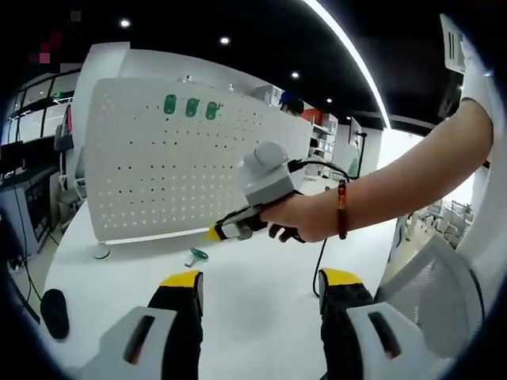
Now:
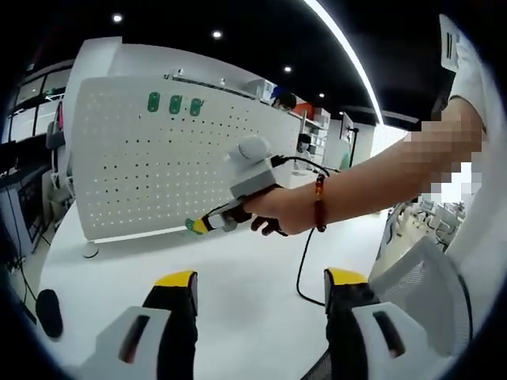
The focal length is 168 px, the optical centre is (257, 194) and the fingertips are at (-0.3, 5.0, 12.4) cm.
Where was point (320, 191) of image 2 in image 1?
[343, 200]
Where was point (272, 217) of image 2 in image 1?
[291, 226]
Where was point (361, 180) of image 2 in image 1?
[381, 186]
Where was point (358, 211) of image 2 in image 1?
[378, 218]
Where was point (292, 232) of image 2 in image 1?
[312, 240]
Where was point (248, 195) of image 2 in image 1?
[265, 203]
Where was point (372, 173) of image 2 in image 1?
[392, 179]
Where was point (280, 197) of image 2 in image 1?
[299, 205]
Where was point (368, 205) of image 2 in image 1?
[388, 212]
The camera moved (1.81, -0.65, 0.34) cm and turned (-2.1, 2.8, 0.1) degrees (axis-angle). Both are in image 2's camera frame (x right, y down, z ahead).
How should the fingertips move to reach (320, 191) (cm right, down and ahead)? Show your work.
In image 1: (343, 200)
Lens distortion: too large to triangulate
Estimated depth ≈ 18.5 cm
Right of the camera ≈ 7.3 cm
Down from the camera ≈ -0.3 cm
From the fingertips = (right, down, depth) − fingertips = (7.3, -0.3, 18.5) − (-0.3, 5.0, 12.4) = (7.6, -5.3, 6.1) cm
Between the fingers? no
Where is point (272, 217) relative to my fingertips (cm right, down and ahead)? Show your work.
In image 1: (291, 226)
Lens distortion: too large to triangulate
Estimated depth ≈ 22.3 cm
Right of the camera = (x − centre x) × depth / focal length = (272 − 257) × 22.3 / 168 = 2.0 cm
Down from the camera = (y − centre y) × depth / focal length = (217 − 194) × 22.3 / 168 = 3.1 cm
From the fingertips = (right, down, depth) − fingertips = (2.0, 3.1, 22.3) − (-0.3, 5.0, 12.4) = (2.3, -1.9, 9.9) cm
Between the fingers? no
